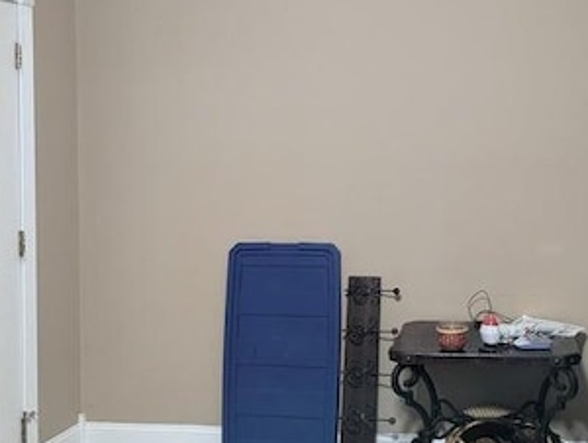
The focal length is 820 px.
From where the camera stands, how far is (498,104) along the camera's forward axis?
3.50 m

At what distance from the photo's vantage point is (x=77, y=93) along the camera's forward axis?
13.2 feet

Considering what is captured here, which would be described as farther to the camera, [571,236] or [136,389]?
[136,389]

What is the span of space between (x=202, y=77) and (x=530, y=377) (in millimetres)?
2012

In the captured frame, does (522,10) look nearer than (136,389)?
Yes

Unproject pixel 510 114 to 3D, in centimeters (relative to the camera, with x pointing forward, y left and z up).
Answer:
(349, -95, 47)

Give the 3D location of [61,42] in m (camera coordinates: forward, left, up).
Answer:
(3.89, 1.05, 0.83)

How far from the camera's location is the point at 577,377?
3.25 m

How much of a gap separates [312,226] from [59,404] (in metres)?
1.41

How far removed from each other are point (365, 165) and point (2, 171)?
1515 millimetres

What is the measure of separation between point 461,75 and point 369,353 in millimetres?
1311

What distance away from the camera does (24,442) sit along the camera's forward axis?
3769mm

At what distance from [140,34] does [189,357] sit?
153 centimetres

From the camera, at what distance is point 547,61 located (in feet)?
11.2

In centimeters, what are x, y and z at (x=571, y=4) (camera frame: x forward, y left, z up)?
(337, -120, 94)

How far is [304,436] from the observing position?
3.78 metres

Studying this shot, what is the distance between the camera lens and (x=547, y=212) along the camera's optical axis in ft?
11.4

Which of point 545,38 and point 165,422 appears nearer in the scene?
point 545,38

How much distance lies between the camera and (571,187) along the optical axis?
135 inches

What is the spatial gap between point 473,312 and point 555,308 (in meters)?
0.36

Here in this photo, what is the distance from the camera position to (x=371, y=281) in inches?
146
